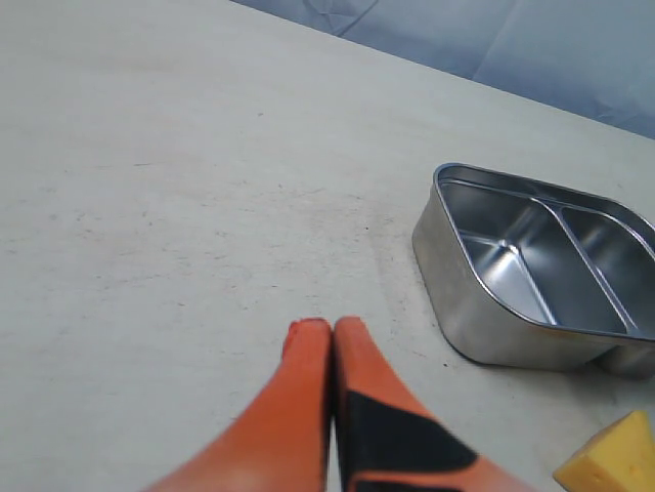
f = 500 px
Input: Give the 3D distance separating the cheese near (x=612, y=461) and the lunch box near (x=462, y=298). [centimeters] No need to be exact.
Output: Around 11 centimeters
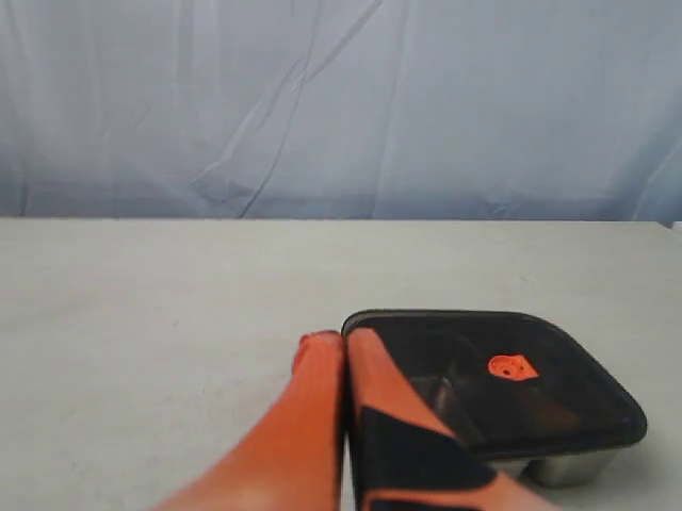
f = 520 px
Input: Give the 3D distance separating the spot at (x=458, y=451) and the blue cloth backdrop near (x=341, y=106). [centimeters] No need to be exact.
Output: Around 69 centimeters
